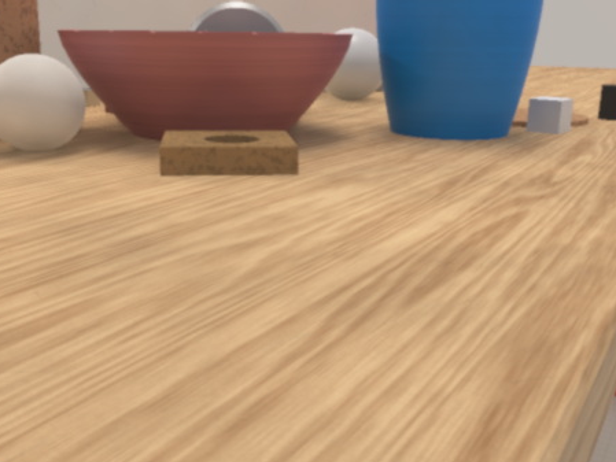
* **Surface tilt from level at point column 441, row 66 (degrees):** 81
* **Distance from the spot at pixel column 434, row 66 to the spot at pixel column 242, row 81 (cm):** 12.3
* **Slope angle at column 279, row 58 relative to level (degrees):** 65
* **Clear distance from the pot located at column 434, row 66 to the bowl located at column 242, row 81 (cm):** 1.8
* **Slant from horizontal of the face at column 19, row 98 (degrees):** 79
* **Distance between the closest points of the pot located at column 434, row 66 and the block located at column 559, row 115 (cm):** 1.2
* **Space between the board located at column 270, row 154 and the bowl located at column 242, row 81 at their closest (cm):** 2.8
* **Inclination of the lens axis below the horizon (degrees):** 15
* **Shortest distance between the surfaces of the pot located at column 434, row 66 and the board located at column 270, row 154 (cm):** 10.9
